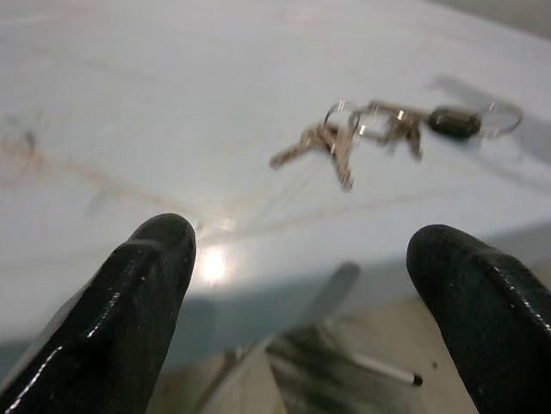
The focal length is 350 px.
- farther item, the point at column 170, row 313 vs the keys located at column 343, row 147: the keys located at column 343, row 147
